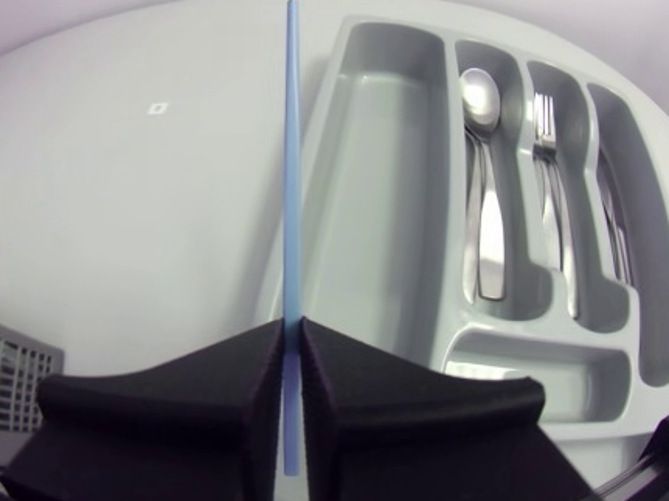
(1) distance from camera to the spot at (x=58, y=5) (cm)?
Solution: 36
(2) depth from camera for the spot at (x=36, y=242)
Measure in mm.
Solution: 218
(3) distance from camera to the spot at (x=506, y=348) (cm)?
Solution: 16
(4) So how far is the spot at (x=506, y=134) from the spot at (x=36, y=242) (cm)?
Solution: 40
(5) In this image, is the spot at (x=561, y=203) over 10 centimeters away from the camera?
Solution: Yes.
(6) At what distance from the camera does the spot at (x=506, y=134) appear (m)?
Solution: 0.25
